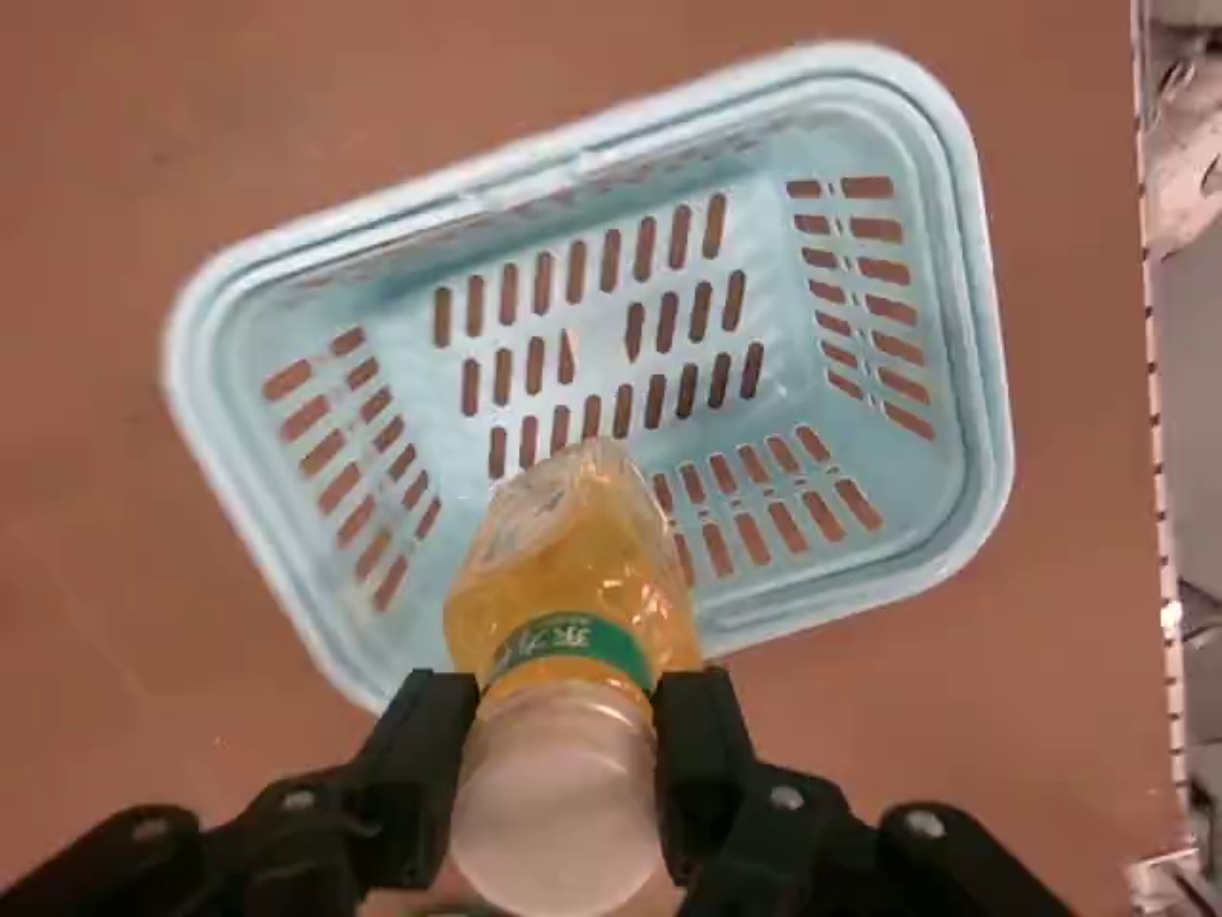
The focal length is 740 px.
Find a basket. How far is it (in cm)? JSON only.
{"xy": [728, 276], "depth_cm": 45.7}
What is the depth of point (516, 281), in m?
0.452
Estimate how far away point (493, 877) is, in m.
0.120
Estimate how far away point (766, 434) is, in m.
0.480
